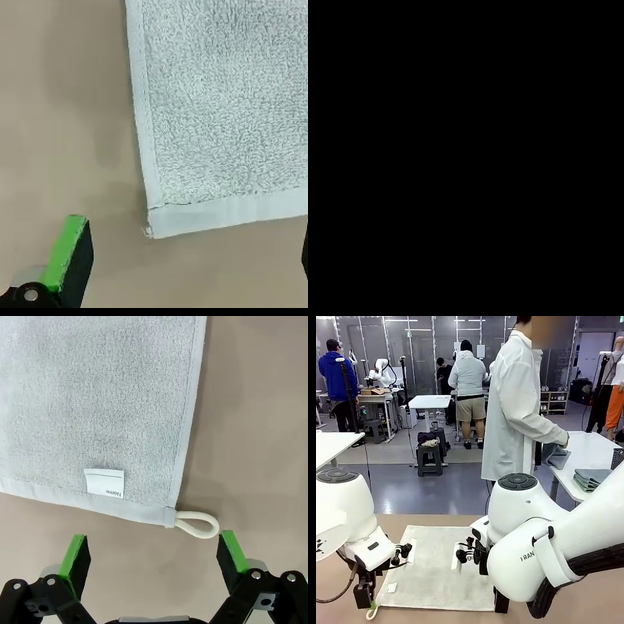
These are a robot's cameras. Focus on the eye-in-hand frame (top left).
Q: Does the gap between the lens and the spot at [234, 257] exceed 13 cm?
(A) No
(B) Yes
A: B
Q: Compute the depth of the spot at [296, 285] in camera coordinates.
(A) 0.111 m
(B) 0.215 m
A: B
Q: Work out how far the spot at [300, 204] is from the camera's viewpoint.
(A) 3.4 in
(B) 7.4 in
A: B
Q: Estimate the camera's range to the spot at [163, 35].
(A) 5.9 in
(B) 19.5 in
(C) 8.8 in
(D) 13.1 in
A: A
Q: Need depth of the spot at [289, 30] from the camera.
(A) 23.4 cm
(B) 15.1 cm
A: B
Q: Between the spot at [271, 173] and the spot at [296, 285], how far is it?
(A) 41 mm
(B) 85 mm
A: B
